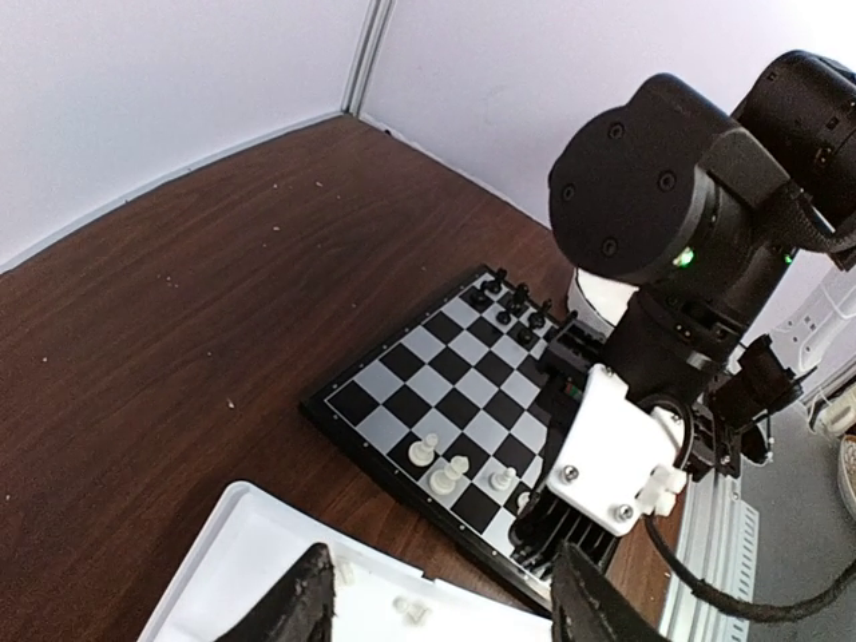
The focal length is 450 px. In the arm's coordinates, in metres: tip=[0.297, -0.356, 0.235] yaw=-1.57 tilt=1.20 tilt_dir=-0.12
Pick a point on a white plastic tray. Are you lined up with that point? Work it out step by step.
White plastic tray: pixel (254, 535)
Going straight down, the gripper lands at: (341, 635)
Offset right in the picture ~ -0.067 m
Offset up in the picture ~ 0.059 m
Picture right, in the arm's axes = (cos(yaw), sin(yaw)) = (cos(-1.57), sin(-1.57)) = (0.001, -1.000)
Picture up, in the arm's axes = (-sin(yaw), cos(yaw)) = (1.000, 0.001)
Move = offset right * picture right + offset up * picture up = -0.067 * (0.001, -1.000) + 0.059 * (1.000, 0.001) = (0.059, 0.067) m
Goal = tip + move = (0.297, -0.356) + (0.059, 0.067) = (0.356, -0.289) m
Length of the move = sqrt(0.059**2 + 0.067**2) = 0.089 m
Lined up (within 0.02 m)? 0.089 >= 0.02, so no
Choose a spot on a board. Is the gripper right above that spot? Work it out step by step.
Board: pixel (456, 377)
Going straight down, the gripper lands at: (341, 635)
Offset right in the picture ~ 0.073 m
Offset up in the picture ~ 0.223 m
Picture right, in the arm's axes = (cos(yaw), sin(yaw)) = (cos(-1.57), sin(-1.57)) = (0.001, -1.000)
Picture up, in the arm's axes = (-sin(yaw), cos(yaw)) = (1.000, 0.001)
Move = offset right * picture right + offset up * picture up = 0.073 * (0.001, -1.000) + 0.223 * (1.000, 0.001) = (0.223, -0.073) m
Goal = tip + move = (0.297, -0.356) + (0.223, -0.073) = (0.520, -0.429) m
Length of the move = sqrt(0.223**2 + (-0.073)**2) = 0.235 m
Lined up (within 0.02 m)? 0.235 >= 0.02, so no
